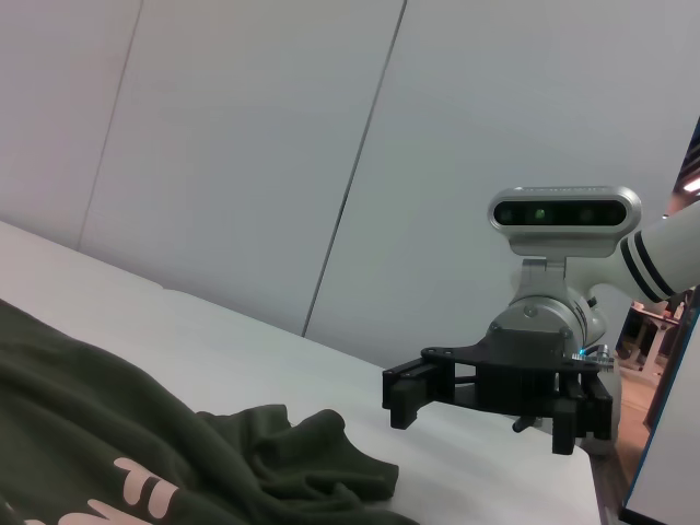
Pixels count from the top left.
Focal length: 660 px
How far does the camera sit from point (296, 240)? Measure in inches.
Approximately 36.2 inches.
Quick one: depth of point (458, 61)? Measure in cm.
Approximately 85.3 centimetres.
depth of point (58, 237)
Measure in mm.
Approximately 1021 millimetres.
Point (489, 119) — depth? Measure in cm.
Approximately 84.5 centimetres.
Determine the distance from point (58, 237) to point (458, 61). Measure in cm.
Approximately 64.1 centimetres.
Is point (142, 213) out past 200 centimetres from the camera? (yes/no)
No.
